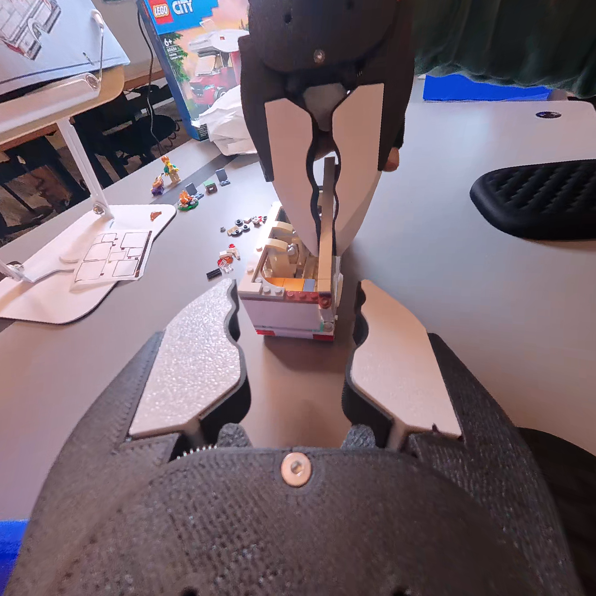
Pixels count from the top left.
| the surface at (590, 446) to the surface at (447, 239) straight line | 0.196 m. |
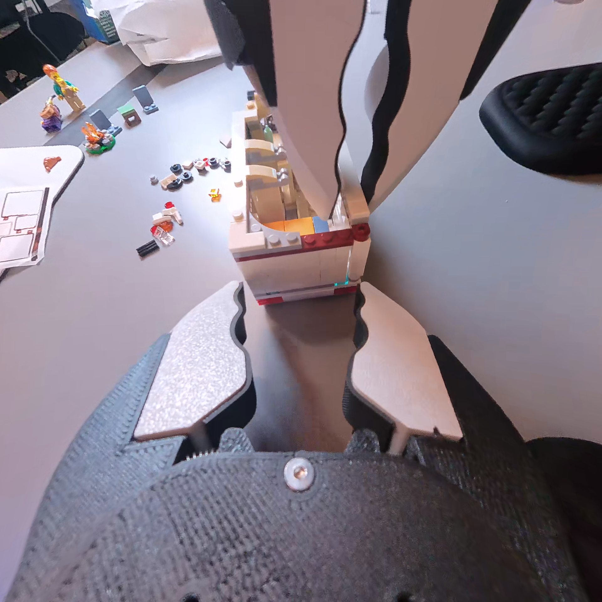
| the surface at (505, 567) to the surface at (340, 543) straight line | 0.025 m. |
